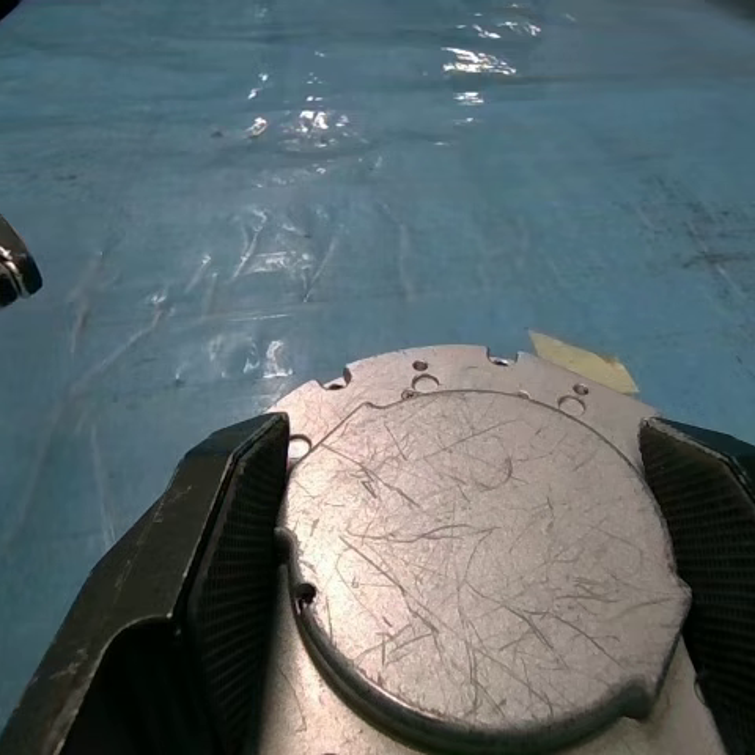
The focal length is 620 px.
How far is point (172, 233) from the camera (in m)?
0.234
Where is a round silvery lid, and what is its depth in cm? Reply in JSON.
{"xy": [491, 598], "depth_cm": 8.0}
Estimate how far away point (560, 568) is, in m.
0.083
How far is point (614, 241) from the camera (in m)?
0.240
